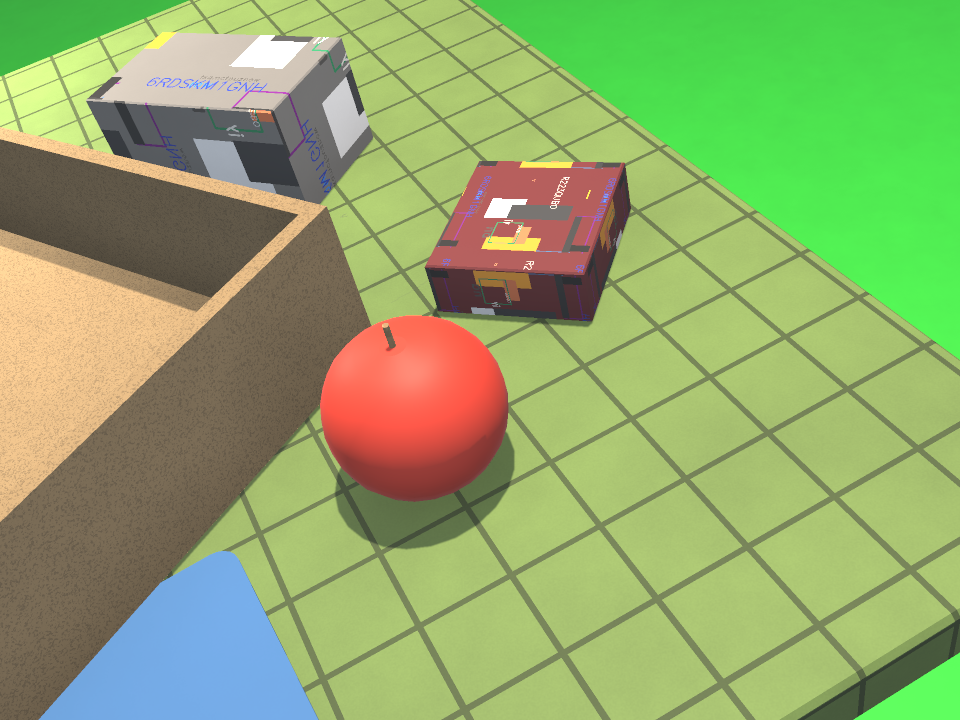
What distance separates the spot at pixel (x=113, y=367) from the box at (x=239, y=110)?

5.6 inches

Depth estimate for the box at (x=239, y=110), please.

20.8 inches

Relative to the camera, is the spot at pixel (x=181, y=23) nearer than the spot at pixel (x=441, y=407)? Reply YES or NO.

NO

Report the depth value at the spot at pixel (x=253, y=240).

18.1 inches

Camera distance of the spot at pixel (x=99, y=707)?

14.6 inches

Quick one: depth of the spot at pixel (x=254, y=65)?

22.0 inches

